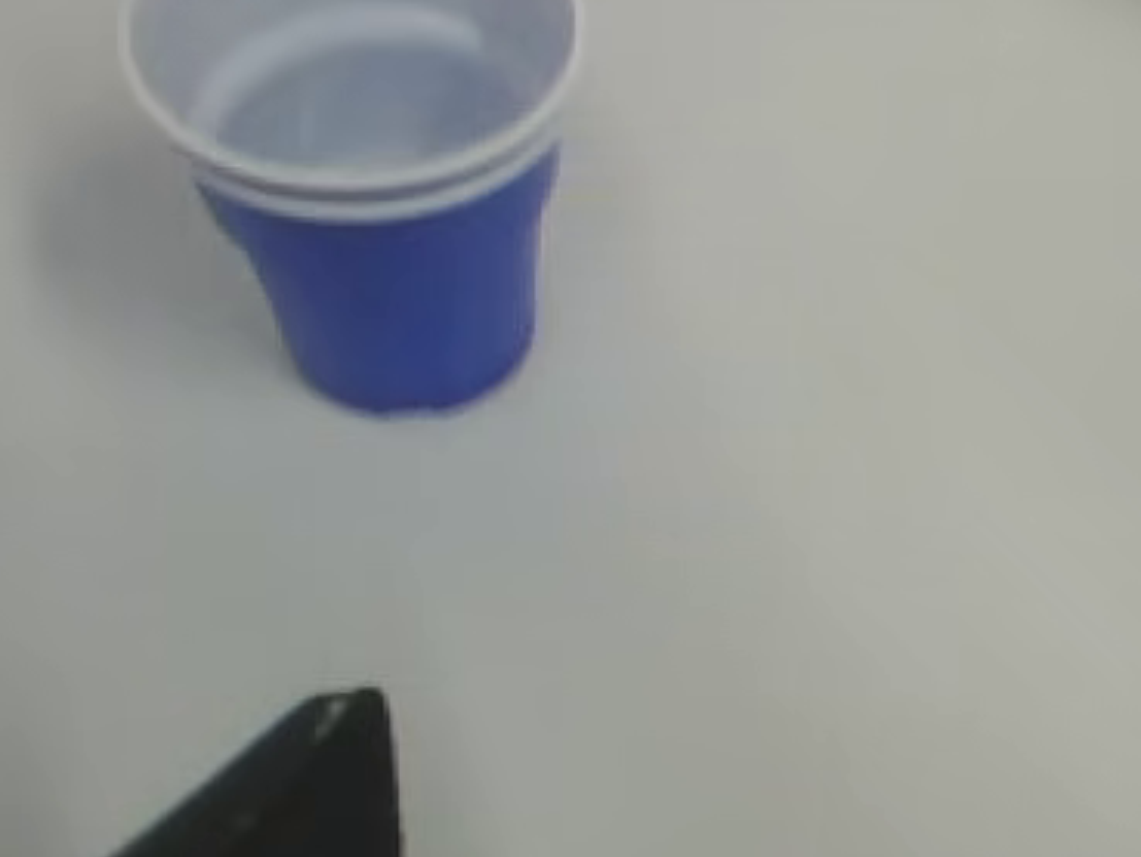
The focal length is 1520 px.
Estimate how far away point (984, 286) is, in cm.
33.4
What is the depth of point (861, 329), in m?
0.325
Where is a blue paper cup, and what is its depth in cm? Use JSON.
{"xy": [350, 60], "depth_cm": 27.5}
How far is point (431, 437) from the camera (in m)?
0.302
